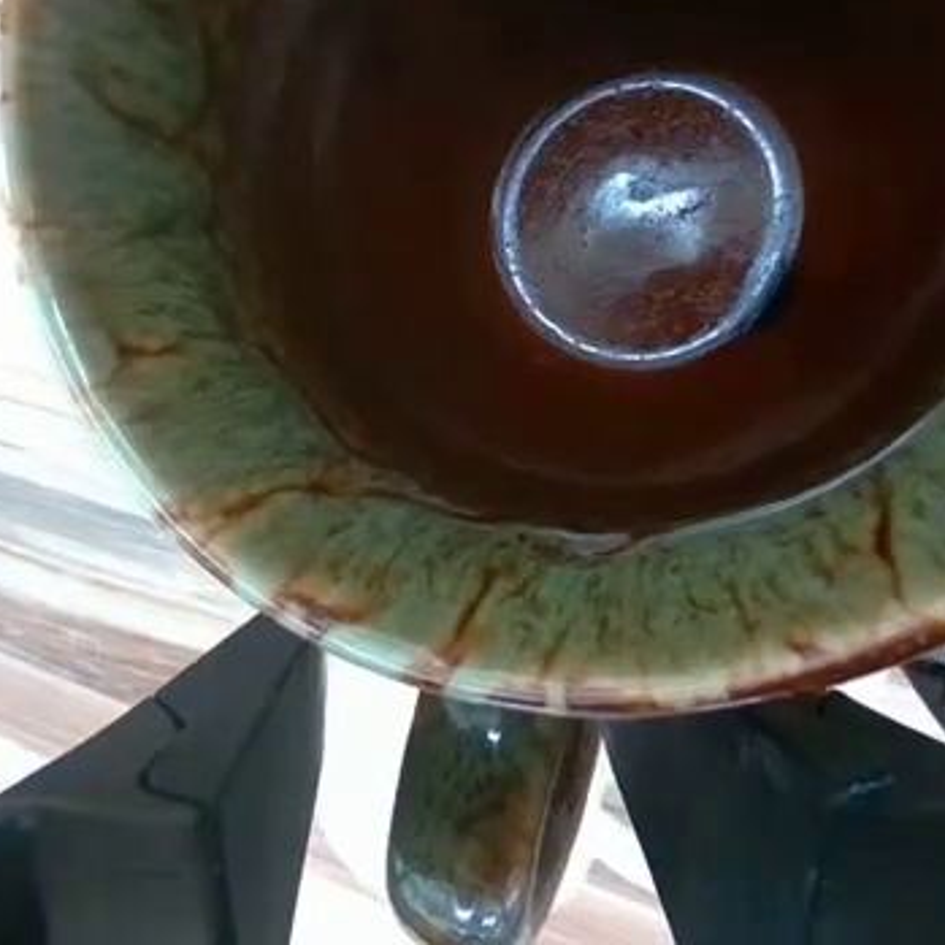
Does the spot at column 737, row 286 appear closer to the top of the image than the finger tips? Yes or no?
yes
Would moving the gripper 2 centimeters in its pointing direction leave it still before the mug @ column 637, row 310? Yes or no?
yes
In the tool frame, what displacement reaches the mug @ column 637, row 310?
2.8 centimeters to the right / 3.1 centimeters up / 3.2 centimeters forward
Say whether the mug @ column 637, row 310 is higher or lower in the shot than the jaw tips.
higher
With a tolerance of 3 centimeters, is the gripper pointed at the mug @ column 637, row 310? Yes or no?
no
